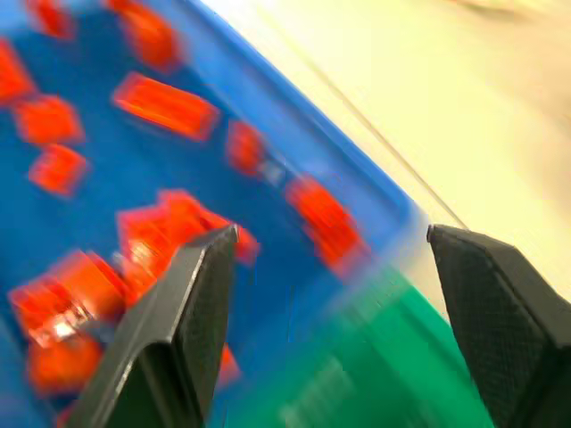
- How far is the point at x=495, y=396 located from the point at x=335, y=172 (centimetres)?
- The distance is about 18.6 centimetres.
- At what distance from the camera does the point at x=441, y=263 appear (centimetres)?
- Its depth is about 9.5 centimetres.
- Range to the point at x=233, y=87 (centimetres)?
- Depth: 28.1 centimetres.
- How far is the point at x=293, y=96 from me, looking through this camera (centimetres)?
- Roughly 27.1 centimetres.
